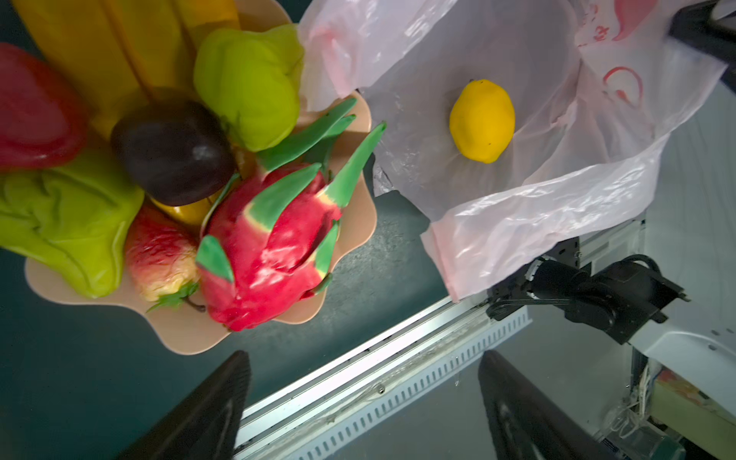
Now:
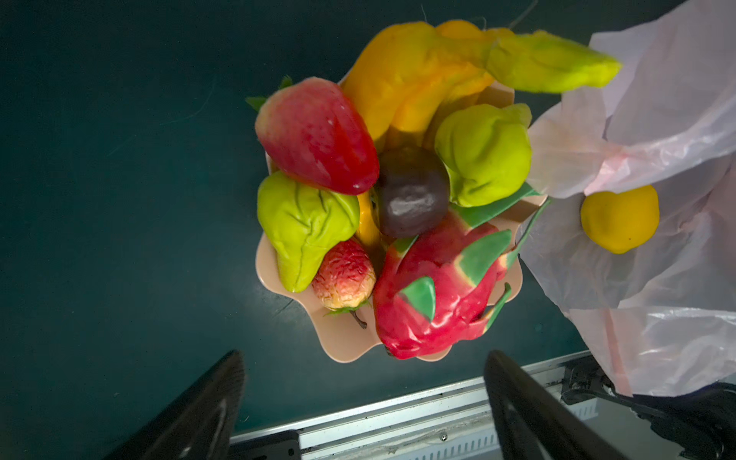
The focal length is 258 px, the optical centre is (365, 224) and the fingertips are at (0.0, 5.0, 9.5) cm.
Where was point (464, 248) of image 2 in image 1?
[256, 195]
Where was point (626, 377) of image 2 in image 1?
[452, 284]
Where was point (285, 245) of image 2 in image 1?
[26, 248]
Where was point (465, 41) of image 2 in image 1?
out of view
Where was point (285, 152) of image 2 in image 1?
out of view
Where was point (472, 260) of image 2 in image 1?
[265, 205]
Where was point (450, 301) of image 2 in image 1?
[256, 255]
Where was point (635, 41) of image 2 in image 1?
out of view
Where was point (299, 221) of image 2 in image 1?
[9, 214]
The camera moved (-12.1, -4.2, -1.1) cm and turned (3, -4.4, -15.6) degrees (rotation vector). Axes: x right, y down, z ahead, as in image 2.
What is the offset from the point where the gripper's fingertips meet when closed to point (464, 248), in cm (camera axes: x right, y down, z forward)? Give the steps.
In image 1: (256, 195)
Lens distortion: small
Without the rotation = (256, 195) rotated by (-3, 4.4, 15.6) degrees = (289, 184)
Parallax in x = 289 - 464 = -175 px
Pixels from centre = 289 - 365 = -76 px
Depth = (focal length × move right - pixels from centre × move ahead) / parallax = (258 × (-12.1) - (-76) × (-1.1)) / (-175) = (-3121.8 - 83.6) / (-175) = -3205.4 / (-175) = 18.3 cm
Right of the camera = (x - centre x) × depth / focal length = (464 - 365) × 18.3 / 258 = 7.0 cm
Down from the camera = (y - centre y) × depth / focal length = (248 - 224) × 18.3 / 258 = 1.7 cm
Offset = (right, down, depth) - fingertips = (7.0, 1.7, 18.3) - (0.0, 5.0, 9.5) = (7.0, -3.3, 8.8) cm
Would closing now pinch that exact spot? no
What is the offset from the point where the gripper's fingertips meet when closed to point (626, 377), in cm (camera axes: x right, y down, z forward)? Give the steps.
In image 1: (452, 284)
Lens distortion: small
Without the rotation = (452, 284) rotated by (-3, 4.4, 15.6) degrees = (454, 325)
Parallax in x = 454 - 626 = -172 px
Pixels from centre = 454 - 365 = 89 px
Depth = (focal length × move right - pixels from centre × move ahead) / parallax = (258 × (-12.1) - 89 × (-1.1)) / (-172) = (-3121.8 - (-97.9)) / (-172) = -3023.9 / (-172) = 17.6 cm
Right of the camera ≈ 17.9 cm
Down from the camera ≈ 9.8 cm
Offset = (right, down, depth) - fingertips = (17.9, 9.8, 17.6) - (0.0, 5.0, 9.5) = (17.9, 4.8, 8.1) cm
Would closing now pinch that exact spot? no
